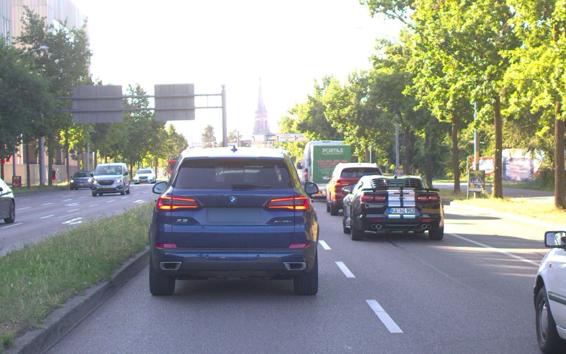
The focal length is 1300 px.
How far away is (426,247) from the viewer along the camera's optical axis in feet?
80.3

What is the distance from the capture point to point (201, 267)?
13843 mm

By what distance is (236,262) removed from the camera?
45.5 feet

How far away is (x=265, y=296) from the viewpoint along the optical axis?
15314mm

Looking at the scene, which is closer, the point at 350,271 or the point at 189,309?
the point at 189,309

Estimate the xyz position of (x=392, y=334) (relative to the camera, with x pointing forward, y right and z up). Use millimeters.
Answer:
(11957, 1006, -1432)

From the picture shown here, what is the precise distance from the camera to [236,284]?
47.4ft

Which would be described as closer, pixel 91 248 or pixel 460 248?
pixel 91 248

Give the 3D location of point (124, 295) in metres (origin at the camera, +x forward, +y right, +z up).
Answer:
(15.43, -1.88, -1.40)

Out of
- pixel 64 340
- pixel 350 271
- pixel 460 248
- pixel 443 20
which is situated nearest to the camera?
pixel 64 340

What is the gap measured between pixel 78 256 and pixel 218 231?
4.22 metres

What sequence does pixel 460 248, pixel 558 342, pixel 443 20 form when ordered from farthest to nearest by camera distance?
pixel 443 20, pixel 460 248, pixel 558 342

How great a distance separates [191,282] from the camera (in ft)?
48.6

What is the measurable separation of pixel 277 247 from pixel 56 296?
2492 millimetres

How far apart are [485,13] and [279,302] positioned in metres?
24.2

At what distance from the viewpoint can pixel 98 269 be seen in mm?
15936

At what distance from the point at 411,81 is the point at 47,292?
185 feet

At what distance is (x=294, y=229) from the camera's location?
14.0 meters

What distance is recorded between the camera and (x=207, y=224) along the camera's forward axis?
1397 centimetres

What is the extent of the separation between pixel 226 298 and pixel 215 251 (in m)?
1.28

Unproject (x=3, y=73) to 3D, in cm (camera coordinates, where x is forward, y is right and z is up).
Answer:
(7784, -1671, 616)

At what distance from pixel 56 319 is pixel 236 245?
9.88ft

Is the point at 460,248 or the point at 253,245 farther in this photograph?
the point at 460,248
